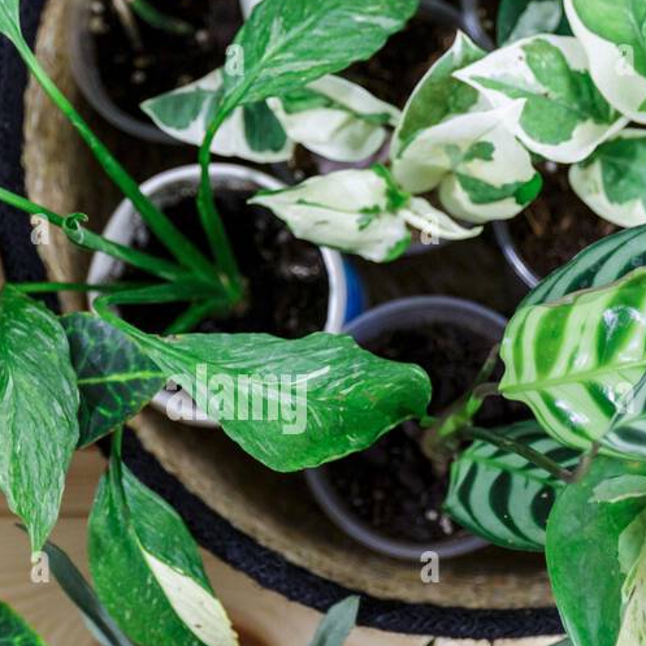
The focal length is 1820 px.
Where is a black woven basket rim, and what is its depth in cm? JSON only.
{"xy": [399, 612], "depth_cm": 63.8}
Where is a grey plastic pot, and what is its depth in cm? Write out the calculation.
Pixel: (367, 334)
Edge pixels: (377, 551), (432, 298)
Size in the image = √((432 − 377)² + (551 − 298)²) = 259 px
Physical size ≈ 10.1 cm
Depth = focal length × physical size ÷ size in the image = 1820 × 10.1 ÷ 259 = 71.0 cm
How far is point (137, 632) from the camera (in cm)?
62.2
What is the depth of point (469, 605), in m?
0.647
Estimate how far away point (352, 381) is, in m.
0.535
